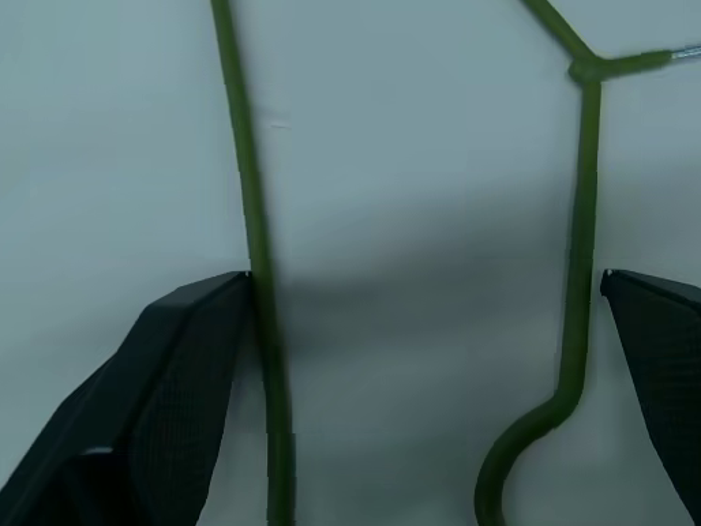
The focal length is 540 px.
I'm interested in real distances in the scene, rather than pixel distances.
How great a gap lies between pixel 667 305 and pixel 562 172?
0.036 meters

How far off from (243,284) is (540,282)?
0.181 ft

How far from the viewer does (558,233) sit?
10.3cm

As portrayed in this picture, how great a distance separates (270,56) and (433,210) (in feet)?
0.152

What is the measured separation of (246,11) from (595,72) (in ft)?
0.244

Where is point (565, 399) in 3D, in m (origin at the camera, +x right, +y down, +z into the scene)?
(0.039, 0.025, 0.096)

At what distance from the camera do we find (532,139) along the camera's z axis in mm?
106

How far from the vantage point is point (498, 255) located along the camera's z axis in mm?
102

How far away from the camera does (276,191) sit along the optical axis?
10.5cm

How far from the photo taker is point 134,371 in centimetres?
6.6

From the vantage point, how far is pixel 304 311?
10.1 cm

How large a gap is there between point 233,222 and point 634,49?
0.297 feet

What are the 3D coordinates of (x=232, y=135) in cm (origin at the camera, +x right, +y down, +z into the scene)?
(-2.3, -2.5, 10.7)

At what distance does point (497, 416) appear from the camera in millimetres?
97

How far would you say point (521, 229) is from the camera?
103 millimetres

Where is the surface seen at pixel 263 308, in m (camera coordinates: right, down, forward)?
(-0.016, 0.008, 0.101)

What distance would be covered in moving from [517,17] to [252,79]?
58 millimetres

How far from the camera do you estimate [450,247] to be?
102mm
